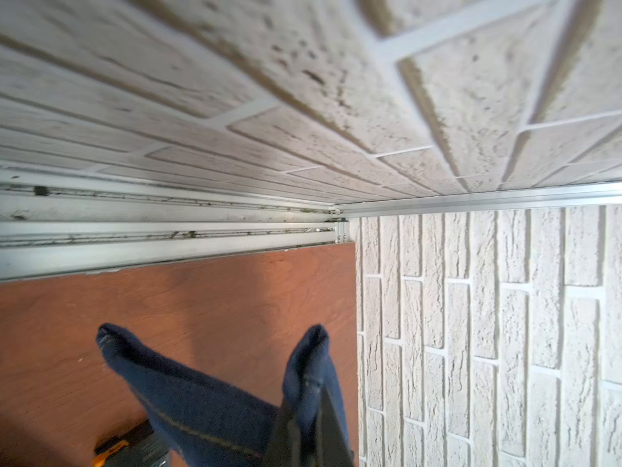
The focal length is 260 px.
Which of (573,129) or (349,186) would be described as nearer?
(573,129)

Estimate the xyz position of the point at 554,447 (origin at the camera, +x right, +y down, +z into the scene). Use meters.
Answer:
(0.458, 0.374, 0.483)

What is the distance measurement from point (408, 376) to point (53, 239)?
0.685 m

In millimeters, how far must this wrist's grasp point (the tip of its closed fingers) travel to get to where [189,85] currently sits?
118

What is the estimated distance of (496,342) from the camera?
530mm

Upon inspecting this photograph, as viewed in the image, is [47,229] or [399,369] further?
[399,369]

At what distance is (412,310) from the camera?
2.011 feet

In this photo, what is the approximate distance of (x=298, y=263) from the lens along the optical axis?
468mm

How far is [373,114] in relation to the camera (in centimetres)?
13.3

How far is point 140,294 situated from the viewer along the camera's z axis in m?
0.248

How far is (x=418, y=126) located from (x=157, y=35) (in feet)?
0.418

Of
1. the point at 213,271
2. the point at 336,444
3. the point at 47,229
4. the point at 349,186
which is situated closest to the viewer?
the point at 336,444

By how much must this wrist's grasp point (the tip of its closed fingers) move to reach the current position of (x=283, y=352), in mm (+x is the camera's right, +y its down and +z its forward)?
(-44, 130, 333)

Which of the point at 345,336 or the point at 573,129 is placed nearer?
the point at 573,129

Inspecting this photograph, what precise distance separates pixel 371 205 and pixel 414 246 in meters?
0.133

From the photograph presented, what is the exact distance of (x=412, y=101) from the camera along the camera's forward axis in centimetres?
12.0

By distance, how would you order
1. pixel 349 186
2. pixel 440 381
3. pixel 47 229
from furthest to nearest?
pixel 440 381 > pixel 349 186 > pixel 47 229

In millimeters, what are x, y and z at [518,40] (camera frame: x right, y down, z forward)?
(64, -55, 83)

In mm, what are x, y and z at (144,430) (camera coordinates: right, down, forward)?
(-154, 170, 234)

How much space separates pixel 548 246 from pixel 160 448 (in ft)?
2.121

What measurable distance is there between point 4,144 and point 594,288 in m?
0.750

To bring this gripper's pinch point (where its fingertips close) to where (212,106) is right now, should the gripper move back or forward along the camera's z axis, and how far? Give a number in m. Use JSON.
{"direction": "forward", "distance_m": 0.028}

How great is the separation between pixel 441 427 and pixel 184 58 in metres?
0.765

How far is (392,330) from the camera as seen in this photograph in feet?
2.098

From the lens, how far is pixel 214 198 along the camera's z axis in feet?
1.234

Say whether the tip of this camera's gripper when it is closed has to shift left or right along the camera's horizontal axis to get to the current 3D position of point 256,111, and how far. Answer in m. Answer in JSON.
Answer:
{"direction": "left", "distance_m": 0.024}

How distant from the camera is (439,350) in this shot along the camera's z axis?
1.921 ft
